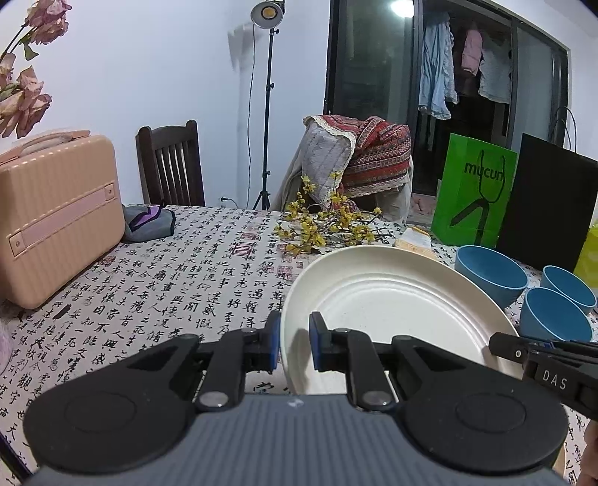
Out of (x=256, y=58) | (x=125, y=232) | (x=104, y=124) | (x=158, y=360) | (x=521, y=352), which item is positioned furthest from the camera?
(x=256, y=58)

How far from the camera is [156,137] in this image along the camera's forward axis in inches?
32.68

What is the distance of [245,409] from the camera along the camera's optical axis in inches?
2.20

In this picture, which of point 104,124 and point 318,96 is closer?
point 104,124

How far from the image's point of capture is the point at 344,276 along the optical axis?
20.9 centimetres

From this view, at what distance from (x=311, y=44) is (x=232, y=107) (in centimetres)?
72.2

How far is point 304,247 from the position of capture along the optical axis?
56.4 cm

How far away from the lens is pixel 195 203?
1.196 m

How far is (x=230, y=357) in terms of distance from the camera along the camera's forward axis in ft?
0.262

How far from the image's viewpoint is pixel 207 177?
4.750 feet

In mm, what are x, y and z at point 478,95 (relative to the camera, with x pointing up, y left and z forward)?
(1731, -2054, 2315)

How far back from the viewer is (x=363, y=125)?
1.072 metres

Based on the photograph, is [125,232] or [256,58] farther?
[256,58]

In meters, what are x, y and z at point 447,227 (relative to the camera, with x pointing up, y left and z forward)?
(0.054, -0.381, 0.636)

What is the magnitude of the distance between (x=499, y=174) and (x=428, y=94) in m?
2.273

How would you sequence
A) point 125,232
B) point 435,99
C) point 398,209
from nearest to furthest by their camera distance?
point 125,232 → point 398,209 → point 435,99

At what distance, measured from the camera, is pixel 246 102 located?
1716 millimetres

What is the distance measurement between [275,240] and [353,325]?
17.08 inches

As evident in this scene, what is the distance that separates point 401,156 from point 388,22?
142.8 cm

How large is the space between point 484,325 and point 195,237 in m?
0.561

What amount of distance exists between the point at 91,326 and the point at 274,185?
66.39 inches

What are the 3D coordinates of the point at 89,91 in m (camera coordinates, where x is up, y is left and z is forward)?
(0.418, 0.551, 0.496)

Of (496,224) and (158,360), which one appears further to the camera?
(496,224)
